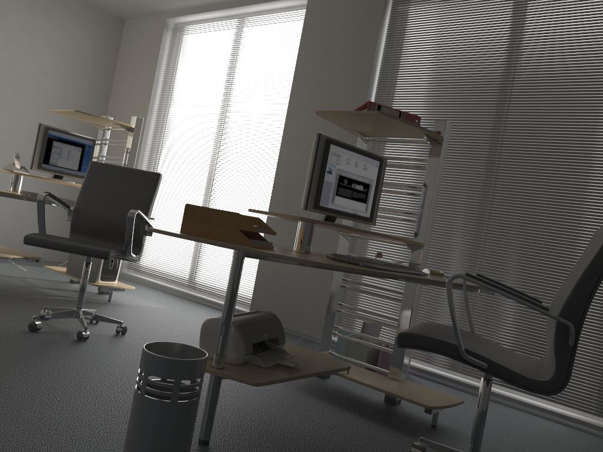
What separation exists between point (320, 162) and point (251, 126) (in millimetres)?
2577

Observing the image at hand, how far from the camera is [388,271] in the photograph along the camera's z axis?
2091 millimetres

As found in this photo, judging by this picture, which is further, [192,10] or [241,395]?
[192,10]

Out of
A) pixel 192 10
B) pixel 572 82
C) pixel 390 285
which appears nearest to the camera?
pixel 572 82

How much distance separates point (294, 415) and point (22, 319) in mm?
1870

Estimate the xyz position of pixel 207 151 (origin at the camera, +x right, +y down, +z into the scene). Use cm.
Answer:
(-98, -78, 546)

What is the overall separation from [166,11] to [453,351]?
5322mm

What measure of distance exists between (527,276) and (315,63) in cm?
247

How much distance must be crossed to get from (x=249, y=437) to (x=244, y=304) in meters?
2.72

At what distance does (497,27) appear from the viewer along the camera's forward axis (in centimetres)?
370

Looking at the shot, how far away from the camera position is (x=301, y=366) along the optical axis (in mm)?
2131

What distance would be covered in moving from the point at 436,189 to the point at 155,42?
4.33m

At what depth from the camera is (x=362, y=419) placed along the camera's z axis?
8.14ft

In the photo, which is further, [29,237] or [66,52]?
[66,52]

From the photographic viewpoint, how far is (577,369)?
3134 mm

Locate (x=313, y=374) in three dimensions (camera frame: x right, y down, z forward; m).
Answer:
(0.05, 0.59, 2.07)

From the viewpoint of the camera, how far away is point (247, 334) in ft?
6.60

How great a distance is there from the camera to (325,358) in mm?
2374

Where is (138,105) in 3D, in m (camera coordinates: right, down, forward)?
(-1.86, -1.38, 5.96)

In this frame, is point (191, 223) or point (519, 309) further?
point (519, 309)

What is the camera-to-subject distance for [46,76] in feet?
18.7

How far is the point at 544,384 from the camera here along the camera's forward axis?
1646 mm

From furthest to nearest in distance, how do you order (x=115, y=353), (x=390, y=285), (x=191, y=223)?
(x=390, y=285)
(x=115, y=353)
(x=191, y=223)
